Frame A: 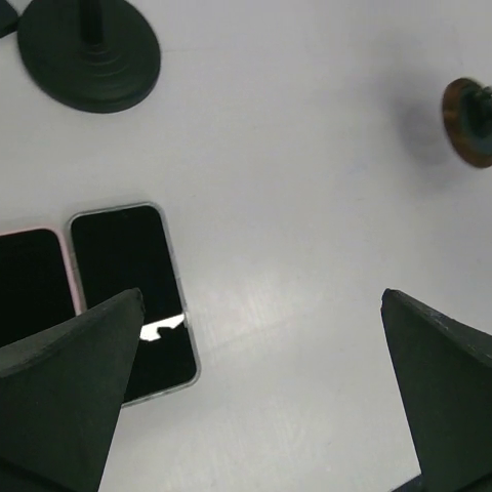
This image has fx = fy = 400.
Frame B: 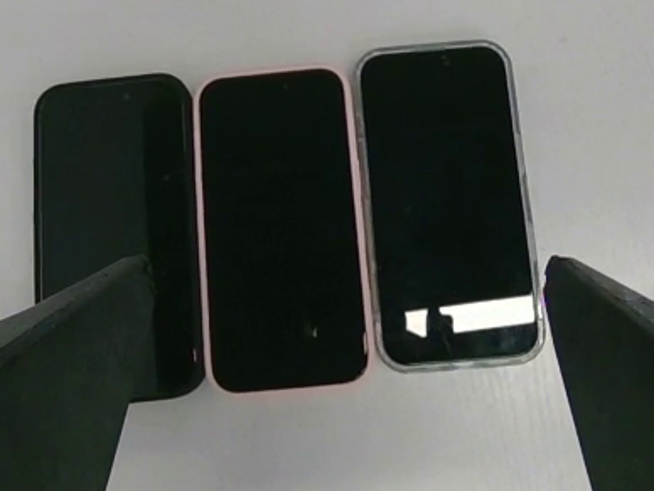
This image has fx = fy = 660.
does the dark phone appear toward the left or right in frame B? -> left
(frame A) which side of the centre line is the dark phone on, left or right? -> left
